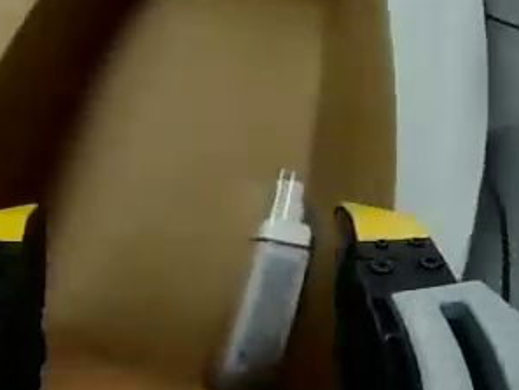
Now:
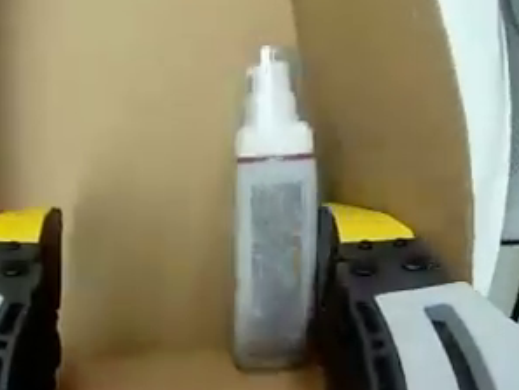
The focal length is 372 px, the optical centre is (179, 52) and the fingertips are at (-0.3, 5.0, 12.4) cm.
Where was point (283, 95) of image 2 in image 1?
[296, 203]
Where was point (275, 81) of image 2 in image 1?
[292, 193]
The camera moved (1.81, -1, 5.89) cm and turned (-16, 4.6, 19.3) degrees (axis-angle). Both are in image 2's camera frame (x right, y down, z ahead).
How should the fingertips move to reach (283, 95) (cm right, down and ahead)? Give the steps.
Match in image 1: (296, 203)
Lens distortion: too large to triangulate
Estimated depth ≈ 13.0 cm
Right of the camera ≈ 3.8 cm
Down from the camera ≈ 1.5 cm
Offset = (right, down, depth) - fingertips = (3.8, 1.5, 13.0) - (-0.3, 5.0, 12.4) = (4.1, -3.5, 0.6) cm
Would closing now pinch that exact spot? no
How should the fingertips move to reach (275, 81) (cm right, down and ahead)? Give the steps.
Match in image 1: (292, 193)
Lens distortion: too large to triangulate
Estimated depth ≈ 13.2 cm
Right of the camera = (x - centre x) * depth / focal length = (275 - 179) * 13.2 / 372 = 3.4 cm
Down from the camera = (y - centre y) * depth / focal length = (81 - 52) * 13.2 / 372 = 1.0 cm
Offset = (right, down, depth) - fingertips = (3.4, 1.0, 13.2) - (-0.3, 5.0, 12.4) = (3.7, -4.0, 0.8) cm
Would closing now pinch that exact spot? no
